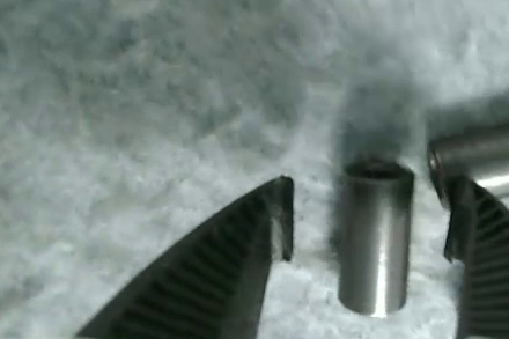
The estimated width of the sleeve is 15 mm.
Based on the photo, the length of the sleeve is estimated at 32 mm.
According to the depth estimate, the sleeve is 108 mm from the camera.
